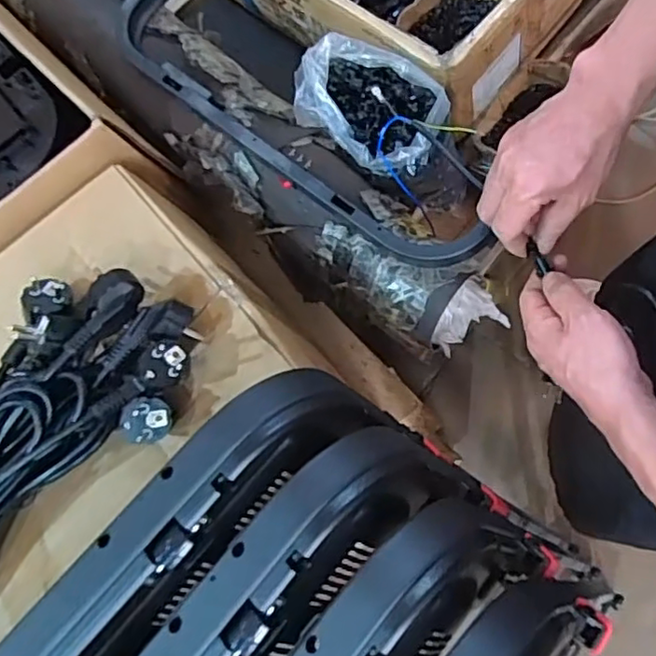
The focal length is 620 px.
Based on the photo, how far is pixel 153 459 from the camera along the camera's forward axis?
560 millimetres

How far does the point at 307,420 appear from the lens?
441 mm

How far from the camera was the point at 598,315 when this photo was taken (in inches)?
17.80

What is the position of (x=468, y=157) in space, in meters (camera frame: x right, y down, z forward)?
(0.199, -0.241, 0.825)

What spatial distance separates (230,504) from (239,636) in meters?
0.071

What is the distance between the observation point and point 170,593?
17.00 inches

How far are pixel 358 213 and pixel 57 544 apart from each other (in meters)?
0.350

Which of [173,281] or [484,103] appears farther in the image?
[484,103]

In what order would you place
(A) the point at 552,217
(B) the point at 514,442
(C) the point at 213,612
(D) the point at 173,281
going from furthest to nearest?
(B) the point at 514,442 > (D) the point at 173,281 > (A) the point at 552,217 > (C) the point at 213,612

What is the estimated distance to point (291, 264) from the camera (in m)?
0.688

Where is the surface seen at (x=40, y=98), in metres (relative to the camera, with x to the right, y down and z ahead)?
(-0.292, -0.247, 0.694)

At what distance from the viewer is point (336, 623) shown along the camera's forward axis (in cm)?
39.6

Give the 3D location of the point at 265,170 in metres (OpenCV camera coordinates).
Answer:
(-0.059, -0.166, 0.645)

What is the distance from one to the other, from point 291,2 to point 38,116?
0.323m

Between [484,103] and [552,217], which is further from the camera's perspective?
[484,103]

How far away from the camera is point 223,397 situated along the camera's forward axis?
0.550m

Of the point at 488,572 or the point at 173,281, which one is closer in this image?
the point at 488,572

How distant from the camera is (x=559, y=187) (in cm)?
43.5

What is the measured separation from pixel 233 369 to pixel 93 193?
211mm

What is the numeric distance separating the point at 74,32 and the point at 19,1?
108mm

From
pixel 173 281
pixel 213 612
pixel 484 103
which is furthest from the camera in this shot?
pixel 484 103

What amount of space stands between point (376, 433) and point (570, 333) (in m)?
0.161

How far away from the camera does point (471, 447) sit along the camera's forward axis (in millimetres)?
1347
